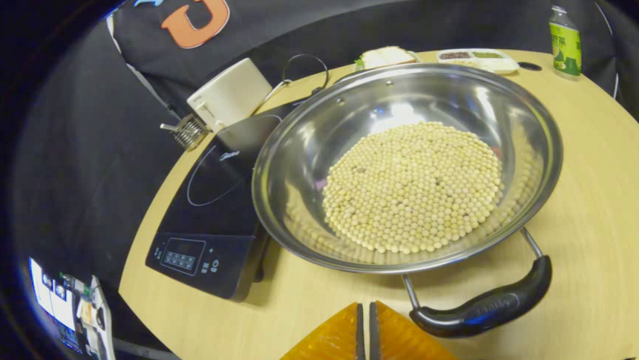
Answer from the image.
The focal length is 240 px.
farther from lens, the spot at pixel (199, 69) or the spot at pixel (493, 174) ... The spot at pixel (199, 69).
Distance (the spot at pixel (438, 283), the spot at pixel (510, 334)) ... 8 centimetres.
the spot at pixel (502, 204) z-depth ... 15 centimetres.
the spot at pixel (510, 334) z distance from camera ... 9 centimetres.
